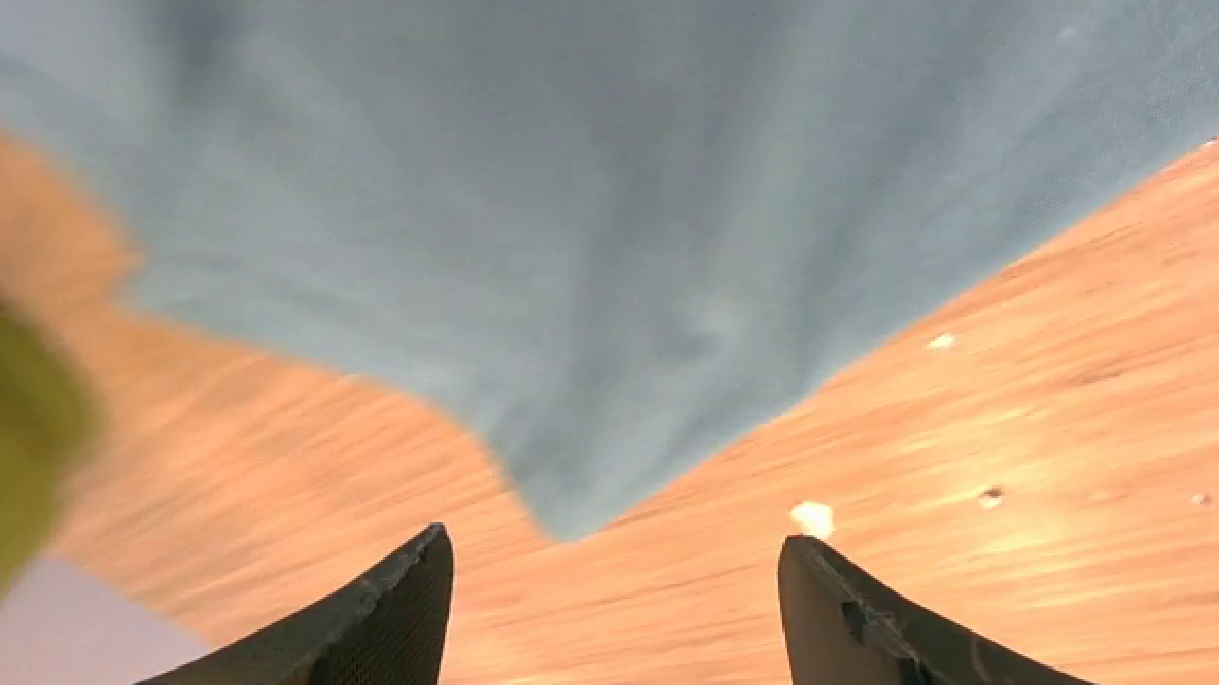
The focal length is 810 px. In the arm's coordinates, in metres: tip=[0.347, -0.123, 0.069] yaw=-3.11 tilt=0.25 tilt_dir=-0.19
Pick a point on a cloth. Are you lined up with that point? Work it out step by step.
Cloth: at (600, 198)
Going straight down, the gripper lands at: (683, 342)
Offset right in the image: about -0.019 m
Offset up in the image: about 0.036 m
Image right, in the arm's axes = (cos(yaw), sin(yaw)) = (cos(-3.11), sin(-3.11)) = (-1.000, -0.032)
Image up, in the arm's axes = (-sin(yaw), cos(yaw)) = (0.032, -1.000)
Move = offset right * image right + offset up * image up = -0.019 * (-1.000, -0.032) + 0.036 * (0.032, -1.000) = (0.020, -0.035) m
Goal = tip + move = (0.347, -0.123) + (0.020, -0.035) = (0.367, -0.158) m
Distance to move = sqrt(0.020^2 + (-0.035)^2) = 0.040 m
Lined up (within 0.02 m)? 0.040 >= 0.02, so no
